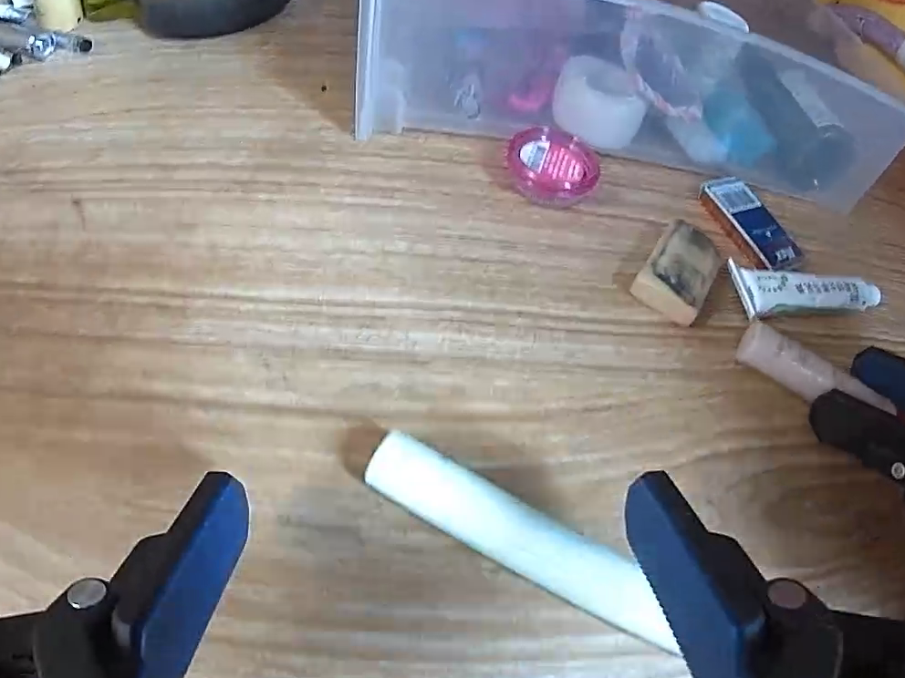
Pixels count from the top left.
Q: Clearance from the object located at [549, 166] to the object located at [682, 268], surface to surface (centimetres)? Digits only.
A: 3.1
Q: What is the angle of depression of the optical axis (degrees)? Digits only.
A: 57
